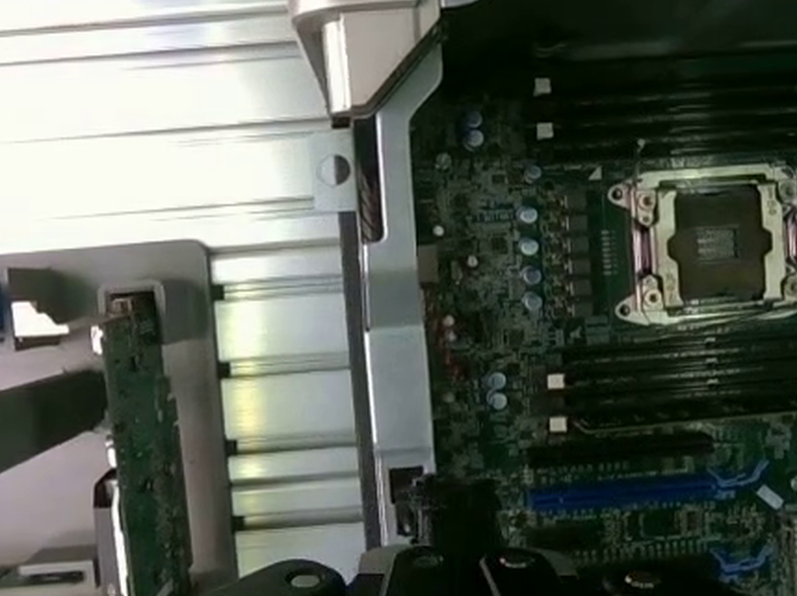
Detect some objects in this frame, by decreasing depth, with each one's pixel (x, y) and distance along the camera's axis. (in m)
- blue plastic part: [729, 567]; 0.350 m
- blue plastic part: [710, 485]; 0.348 m

